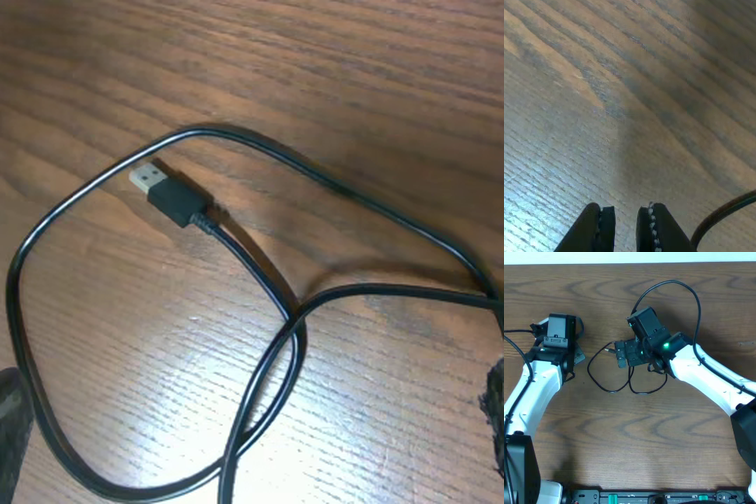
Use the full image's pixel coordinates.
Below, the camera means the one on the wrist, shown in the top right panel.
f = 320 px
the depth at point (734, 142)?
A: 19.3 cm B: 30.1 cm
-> A
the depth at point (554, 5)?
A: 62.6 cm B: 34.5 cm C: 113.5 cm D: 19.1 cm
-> D
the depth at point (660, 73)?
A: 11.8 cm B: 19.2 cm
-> B
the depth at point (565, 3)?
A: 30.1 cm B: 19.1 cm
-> B
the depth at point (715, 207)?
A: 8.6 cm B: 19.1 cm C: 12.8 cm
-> B
